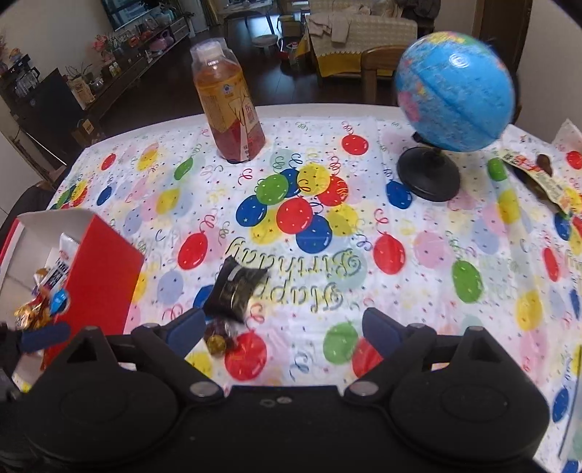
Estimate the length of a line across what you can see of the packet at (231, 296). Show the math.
Real span: about 5.9 cm
Edges: (221, 318), (246, 267)
Span in pixels = sqrt((246 - 221)^2 + (318 - 267)^2) = 57 px
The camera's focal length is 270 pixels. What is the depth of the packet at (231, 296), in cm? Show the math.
Depth = focal length * real span / span in pixels = 270 * 5.9 / 57 = 27.9 cm
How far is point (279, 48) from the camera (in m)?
2.256
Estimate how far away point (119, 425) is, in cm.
3.8
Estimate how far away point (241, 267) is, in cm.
28.7
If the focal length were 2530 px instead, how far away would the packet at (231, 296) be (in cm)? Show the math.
Depth = focal length * real span / span in pixels = 2530 * 5.9 / 57 = 261.9 cm
